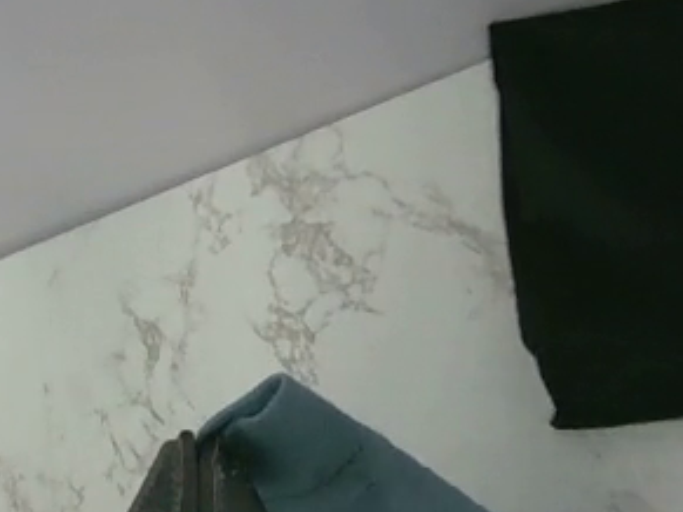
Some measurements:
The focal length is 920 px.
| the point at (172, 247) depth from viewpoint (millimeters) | 502 |
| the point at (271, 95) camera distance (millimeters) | 466 |
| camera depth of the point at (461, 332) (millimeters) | 432 |
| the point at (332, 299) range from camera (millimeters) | 459 |
